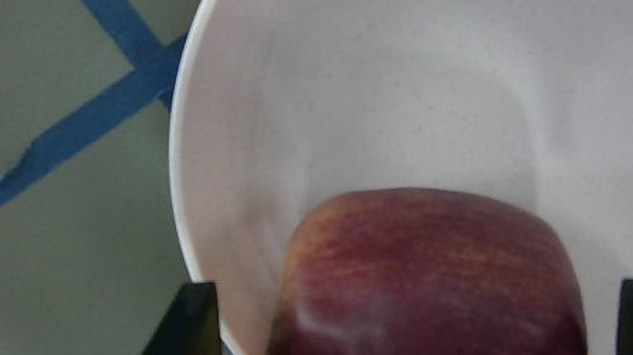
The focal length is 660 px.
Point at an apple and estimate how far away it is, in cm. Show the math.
Location: (422, 337)
Endpoints: (271, 333), (585, 333)
Span in the image = 585 − 271 = 314 px
Physical span ≈ 6.4 cm
Depth = focal length × physical span / span in the image = 660 × 6.4 / 314 = 13.5 cm
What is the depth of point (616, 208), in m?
0.195
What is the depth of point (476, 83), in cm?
18.1
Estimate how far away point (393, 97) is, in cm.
18.0
